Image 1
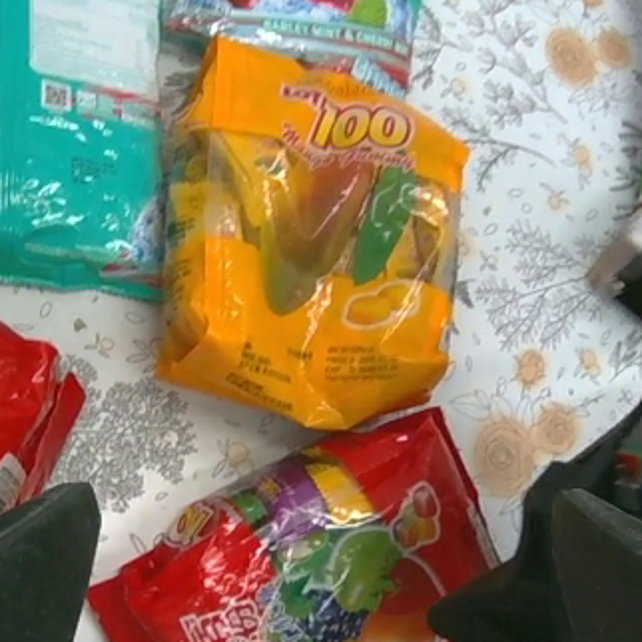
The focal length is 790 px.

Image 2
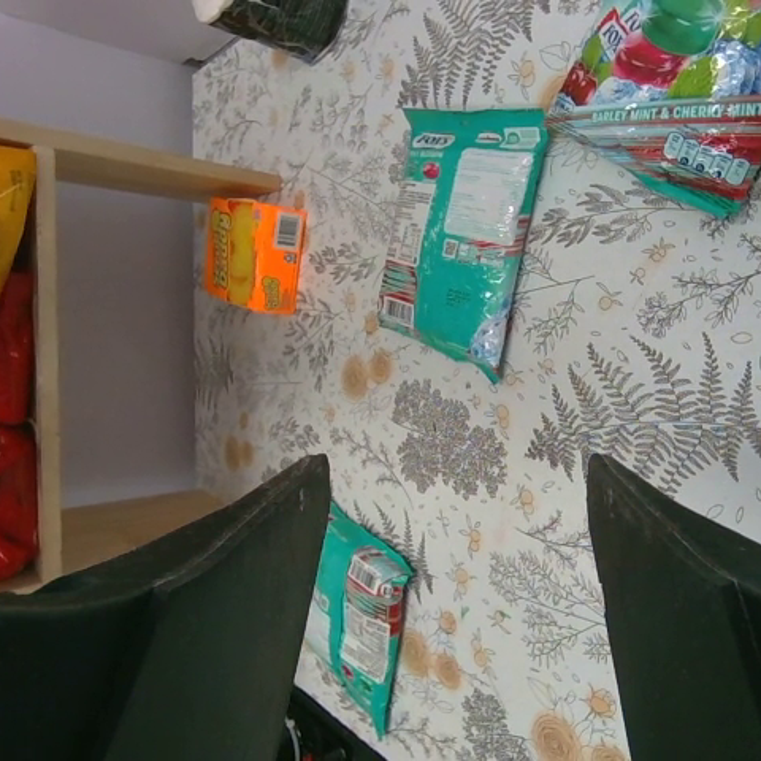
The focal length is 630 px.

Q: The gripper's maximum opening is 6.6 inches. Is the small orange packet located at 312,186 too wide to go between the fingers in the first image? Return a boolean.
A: False
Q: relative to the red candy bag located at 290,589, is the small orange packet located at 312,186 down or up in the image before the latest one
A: Up.
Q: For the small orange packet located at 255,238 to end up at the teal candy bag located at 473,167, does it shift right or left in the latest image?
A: Right.
